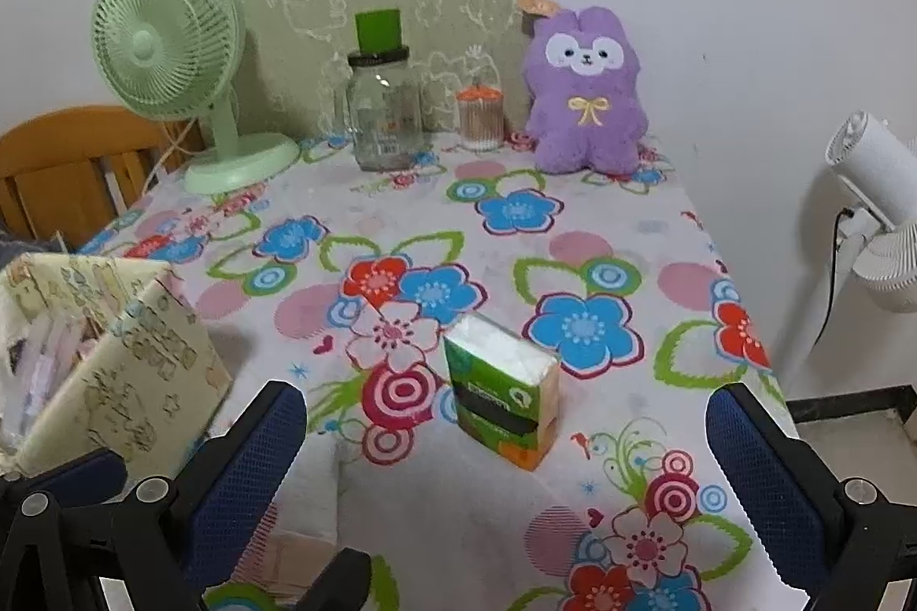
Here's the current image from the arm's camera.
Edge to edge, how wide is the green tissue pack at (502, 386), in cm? 6.0
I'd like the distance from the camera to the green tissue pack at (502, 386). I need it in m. 0.200
